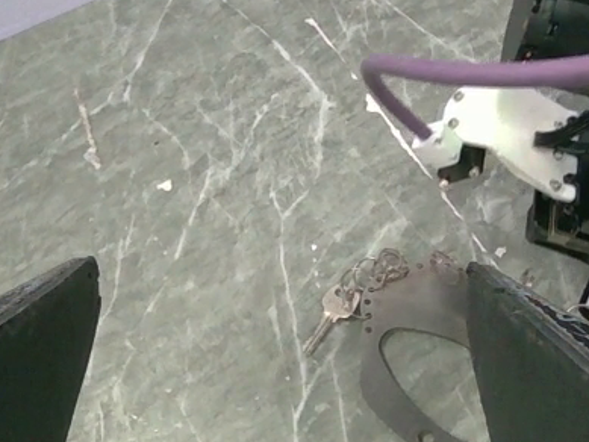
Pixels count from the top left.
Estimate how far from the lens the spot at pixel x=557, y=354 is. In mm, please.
94 millimeters
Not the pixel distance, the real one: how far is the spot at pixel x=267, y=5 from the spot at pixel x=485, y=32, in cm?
20.6 centimeters
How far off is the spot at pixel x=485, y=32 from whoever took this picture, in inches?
21.6 inches
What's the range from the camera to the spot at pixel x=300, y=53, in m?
0.573 meters
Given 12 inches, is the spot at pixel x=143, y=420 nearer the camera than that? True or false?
false
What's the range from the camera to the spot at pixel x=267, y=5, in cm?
61.6 centimeters
